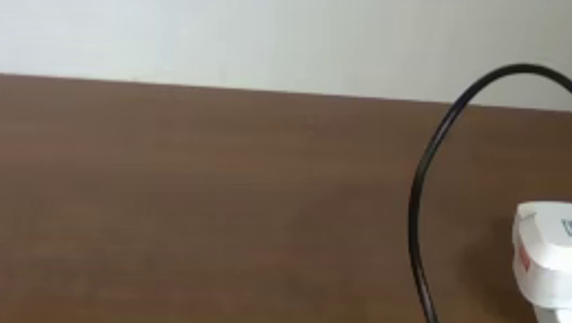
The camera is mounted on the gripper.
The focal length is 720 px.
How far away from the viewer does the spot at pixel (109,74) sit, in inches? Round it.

25 inches

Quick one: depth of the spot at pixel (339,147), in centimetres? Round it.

55 centimetres

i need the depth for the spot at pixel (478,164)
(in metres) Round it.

0.53 metres

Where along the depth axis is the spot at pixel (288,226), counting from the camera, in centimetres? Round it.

45 centimetres

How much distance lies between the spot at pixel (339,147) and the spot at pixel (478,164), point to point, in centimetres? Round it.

11 centimetres

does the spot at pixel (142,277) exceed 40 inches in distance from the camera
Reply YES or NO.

NO

